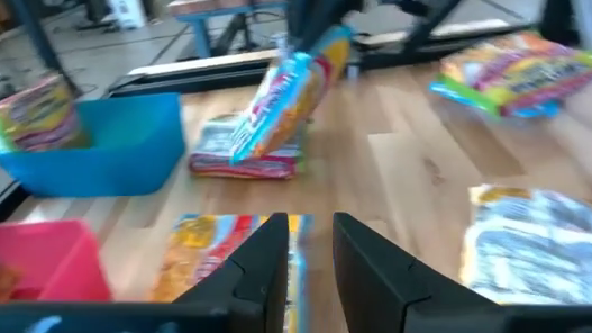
The additional distance from the camera to pixel [468, 145], beyond pixel [481, 189], is ten centimetres.
From the look of it, pixel [494, 92] is thirty-eight centimetres from the camera.
From the viewpoint of this photo, pixel [105, 151] is thirty-five centimetres away.
Pixel [88, 158] appears at a camera distance of thirty-six centimetres.
Between pixel [55, 25] and pixel [37, 244], the one closer to the camera is pixel [37, 244].
